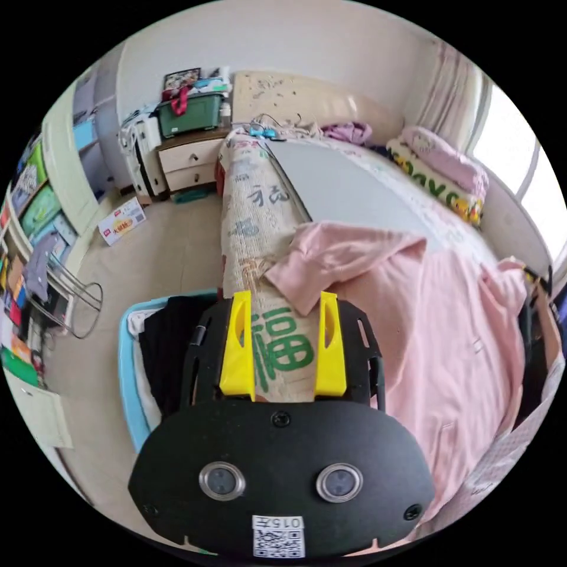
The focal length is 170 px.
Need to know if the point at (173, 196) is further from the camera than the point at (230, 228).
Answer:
yes
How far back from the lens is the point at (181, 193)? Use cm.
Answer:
Looks like 116.7 centimeters.
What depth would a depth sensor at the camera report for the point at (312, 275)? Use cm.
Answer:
25.9 centimeters or so.
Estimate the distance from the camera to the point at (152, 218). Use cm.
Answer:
I'd say 109.9 centimeters.
